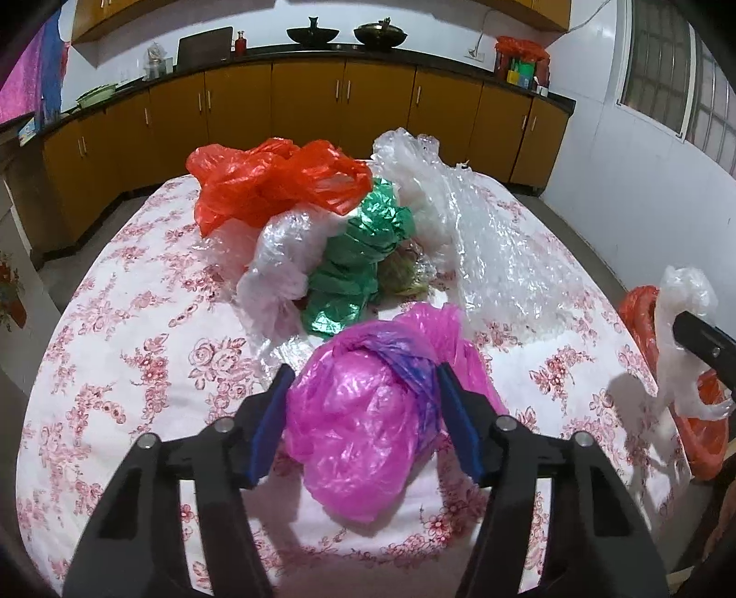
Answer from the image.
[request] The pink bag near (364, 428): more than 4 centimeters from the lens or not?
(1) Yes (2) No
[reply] 1
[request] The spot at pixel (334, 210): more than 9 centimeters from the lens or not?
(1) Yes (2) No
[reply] 1
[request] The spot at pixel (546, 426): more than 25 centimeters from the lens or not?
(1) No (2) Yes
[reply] 1
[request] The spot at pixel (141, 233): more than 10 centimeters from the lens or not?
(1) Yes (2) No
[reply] 1
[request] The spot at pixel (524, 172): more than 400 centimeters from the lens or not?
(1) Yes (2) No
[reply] 2
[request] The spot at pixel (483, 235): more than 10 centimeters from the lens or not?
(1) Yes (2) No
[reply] 1
